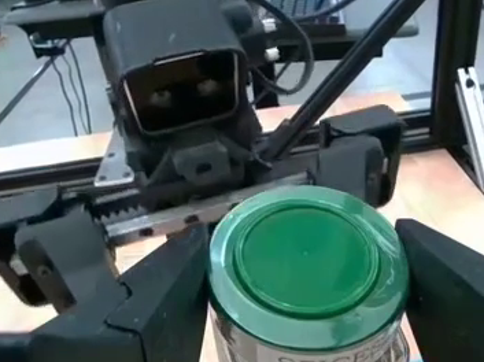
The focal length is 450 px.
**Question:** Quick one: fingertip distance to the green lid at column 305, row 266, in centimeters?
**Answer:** Close to 2.1 cm.

